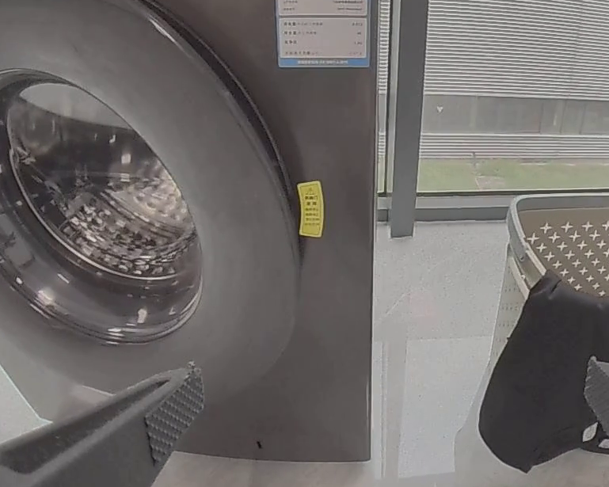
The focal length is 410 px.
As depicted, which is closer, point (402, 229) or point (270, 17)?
point (270, 17)

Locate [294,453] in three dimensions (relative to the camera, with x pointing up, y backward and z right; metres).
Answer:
(-0.321, -0.616, -0.023)

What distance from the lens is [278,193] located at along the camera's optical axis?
11.62 inches

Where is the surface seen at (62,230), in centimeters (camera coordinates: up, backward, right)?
(0.7, -52.1, -32.0)

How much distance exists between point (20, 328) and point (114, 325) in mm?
137

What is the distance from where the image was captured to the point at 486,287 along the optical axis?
925 millimetres

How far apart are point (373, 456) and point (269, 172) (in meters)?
0.546

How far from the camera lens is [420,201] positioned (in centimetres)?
118.1

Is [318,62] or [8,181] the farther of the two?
[8,181]

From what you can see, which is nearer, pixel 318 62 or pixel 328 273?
pixel 318 62

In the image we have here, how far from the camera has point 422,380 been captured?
2.444ft

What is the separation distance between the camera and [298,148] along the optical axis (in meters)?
0.320

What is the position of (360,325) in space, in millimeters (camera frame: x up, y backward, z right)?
(-86, -431, 57)

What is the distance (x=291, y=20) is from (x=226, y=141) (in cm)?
9.6

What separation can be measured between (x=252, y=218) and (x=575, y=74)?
1.115 meters

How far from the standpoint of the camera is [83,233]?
520mm

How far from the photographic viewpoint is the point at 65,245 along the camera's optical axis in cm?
53.1

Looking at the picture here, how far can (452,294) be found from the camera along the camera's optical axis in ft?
3.019

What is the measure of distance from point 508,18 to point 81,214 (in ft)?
3.446

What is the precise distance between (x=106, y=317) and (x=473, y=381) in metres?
0.616

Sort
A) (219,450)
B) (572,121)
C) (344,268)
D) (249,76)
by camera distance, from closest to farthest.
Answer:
(249,76) < (344,268) < (219,450) < (572,121)

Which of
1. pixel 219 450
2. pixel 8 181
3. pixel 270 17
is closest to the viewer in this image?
pixel 270 17

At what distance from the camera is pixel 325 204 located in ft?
1.141
